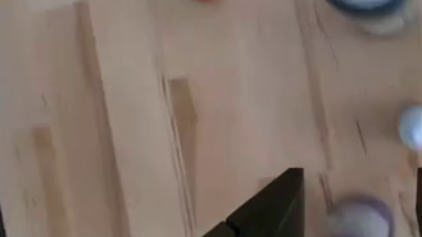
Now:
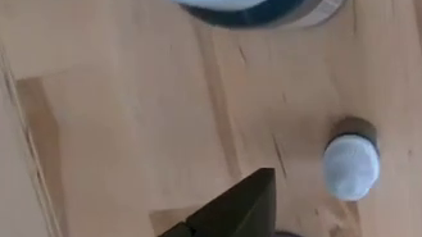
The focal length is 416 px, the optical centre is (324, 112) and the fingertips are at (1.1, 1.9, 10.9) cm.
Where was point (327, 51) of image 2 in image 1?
[398, 56]
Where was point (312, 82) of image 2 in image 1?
[385, 78]
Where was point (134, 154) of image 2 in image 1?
[250, 133]
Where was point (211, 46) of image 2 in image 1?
[312, 54]
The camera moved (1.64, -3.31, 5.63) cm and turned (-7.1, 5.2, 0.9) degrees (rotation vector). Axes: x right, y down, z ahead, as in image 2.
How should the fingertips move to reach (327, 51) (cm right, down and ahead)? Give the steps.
Match in image 1: (398, 56)
Lens distortion: small
Without the rotation = (398, 56) rotated by (7.1, -5.2, -0.9) degrees = (360, 2)
Disparity in y = 2 - 51 = -49 px
Pixels from centre = 2 - 112 = -110 px
Depth = (focal length · move down - pixels from centre · move ahead) / disparity = (416 · (-3.31) - (-110) · 5.63) / (-49) = (-1376.96 - (-619.3)) / (-49) = -757.66 / (-49) = 15.5 cm
Right of the camera = (x - centre x) · depth / focal length = (327 - 324) · 15.5 / 416 = 0.1 cm
Down from the camera = (y - centre y) · depth / focal length = (51 - 112) · 15.5 / 416 = -2.3 cm
Offset = (right, down, depth) - fingertips = (0.1, -2.3, 15.5) - (1.1, 1.9, 10.9) = (-1.0, -4.2, 4.6) cm
If I closed now, would that point be between the fingertips? no
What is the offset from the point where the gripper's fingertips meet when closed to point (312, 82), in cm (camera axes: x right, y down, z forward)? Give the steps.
Match in image 1: (385, 78)
Lens distortion: small
Without the rotation = (385, 78) rotated by (7.1, -5.2, -0.9) degrees = (347, 25)
Disparity in y = 25 - 82 = -57 px
Pixels from centre = 25 - 112 = -87 px
Depth = (focal length · move down - pixels from centre · move ahead) / disparity = (416 · (-3.31) - (-87) · 5.63) / (-57) = (-1376.96 - (-489.81)) / (-57) = -887.15 / (-57) = 15.6 cm
Right of the camera = (x - centre x) · depth / focal length = (312 - 324) · 15.6 / 416 = -0.4 cm
Down from the camera = (y - centre y) · depth / focal length = (82 - 112) · 15.6 / 416 = -1.1 cm
Offset = (right, down, depth) - fingertips = (-0.4, -1.1, 15.6) - (1.1, 1.9, 10.9) = (-1.5, -3.0, 4.7) cm
If I closed now, would that point be between the fingertips? no
